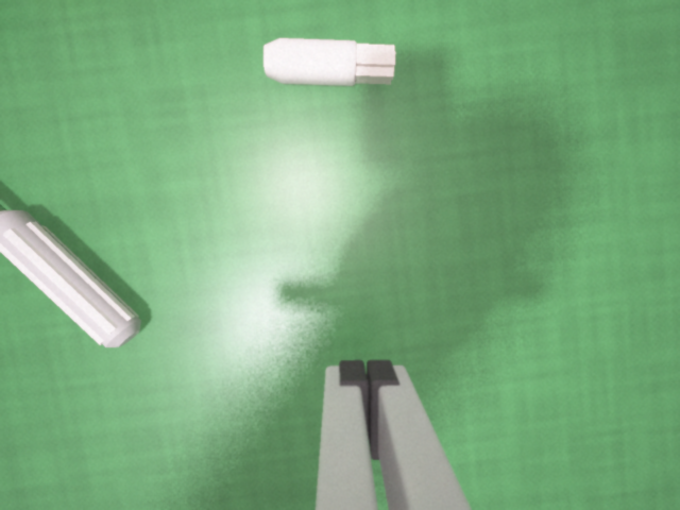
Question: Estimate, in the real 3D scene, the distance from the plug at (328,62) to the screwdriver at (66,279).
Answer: 130 mm

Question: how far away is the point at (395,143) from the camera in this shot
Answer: 133 mm

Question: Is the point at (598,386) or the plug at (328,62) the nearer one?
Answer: the plug at (328,62)

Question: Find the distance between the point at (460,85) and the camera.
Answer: 131 mm

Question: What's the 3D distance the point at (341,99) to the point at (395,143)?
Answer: 29 mm

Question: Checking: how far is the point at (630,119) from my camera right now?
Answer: 134 mm

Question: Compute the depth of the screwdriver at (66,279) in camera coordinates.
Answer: 120 mm

